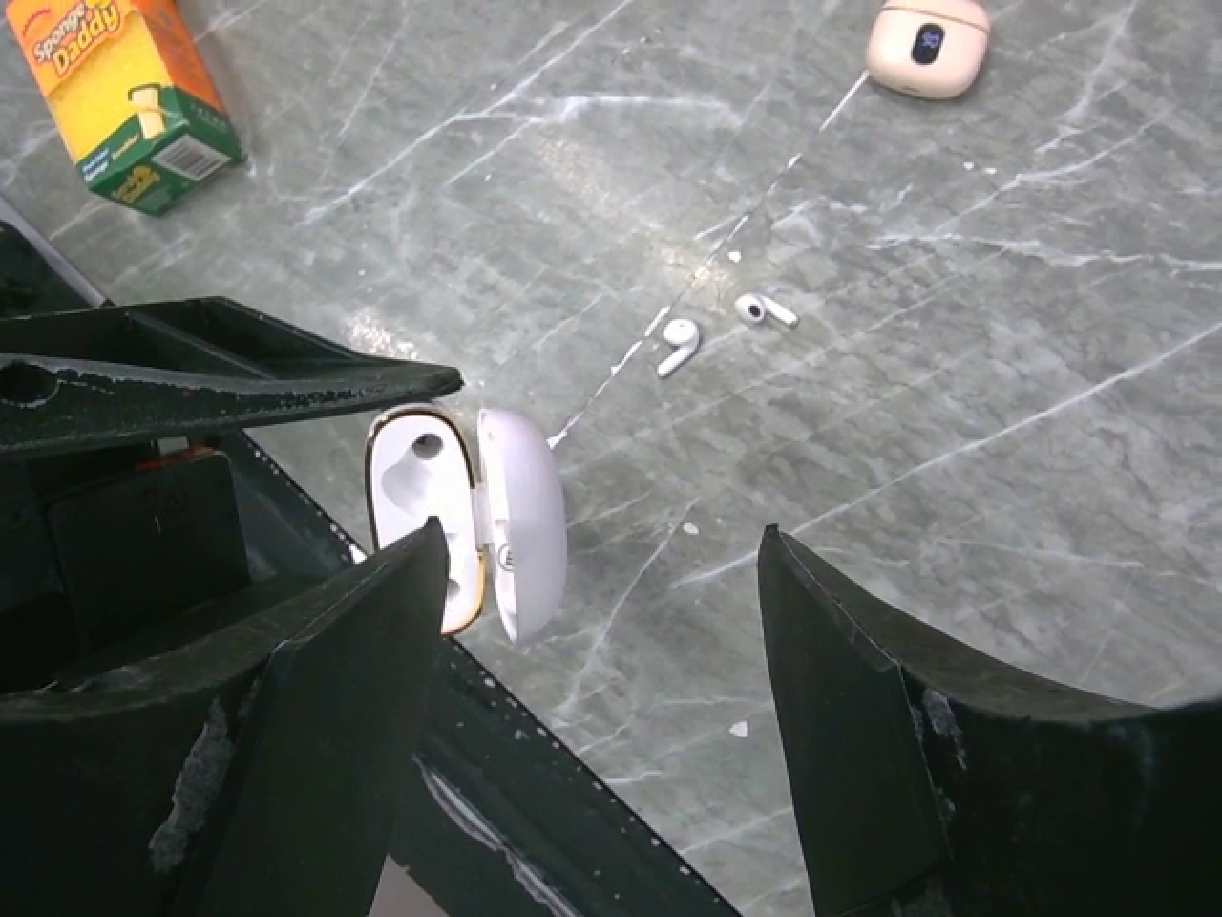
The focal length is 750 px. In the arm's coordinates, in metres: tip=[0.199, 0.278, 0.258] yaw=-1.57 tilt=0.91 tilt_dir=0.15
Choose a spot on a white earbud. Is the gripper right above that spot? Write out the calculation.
White earbud: at (680, 333)
Going straight down, the gripper lands at: (711, 500)
Offset right in the picture ≈ -0.014 m
Offset up in the picture ≈ 0.085 m
Picture right, in the arm's axes = (cos(yaw), sin(yaw)) = (cos(-1.57), sin(-1.57)) = (0.001, -1.000)
Picture up, in the arm's axes = (-sin(yaw), cos(yaw)) = (1.000, 0.001)
Move = offset right × picture right + offset up × picture up = -0.014 × (0.001, -1.000) + 0.085 × (1.000, 0.001) = (0.085, 0.014) m
Goal = tip + move = (0.199, 0.278) + (0.085, 0.014) = (0.284, 0.292) m
Distance to move = √(0.085² + 0.014²) = 0.086 m
Lined up (within 0.02 m)? 0.086 ≥ 0.02, so no
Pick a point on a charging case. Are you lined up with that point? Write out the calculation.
Charging case: at (503, 516)
Going straight down, the gripper lands at: (711, 500)
Offset right in the picture ≈ -0.023 m
Offset up in the picture ≈ 0.005 m, after correcting for the viewing angle (in raw pixels, the point is below the landing spot)
Picture right, in the arm's axes = (cos(yaw), sin(yaw)) = (cos(-1.57), sin(-1.57)) = (0.001, -1.000)
Picture up, in the arm's axes = (-sin(yaw), cos(yaw)) = (1.000, 0.001)
Move = offset right × picture right + offset up × picture up = -0.023 × (0.001, -1.000) + 0.005 × (1.000, 0.001) = (0.005, 0.023) m
Goal = tip + move = (0.199, 0.278) + (0.005, 0.023) = (0.204, 0.301) m
Distance to move = √(0.005² + 0.023²) = 0.024 m
Lined up (within 0.02 m)? 0.024 ≥ 0.02, so no
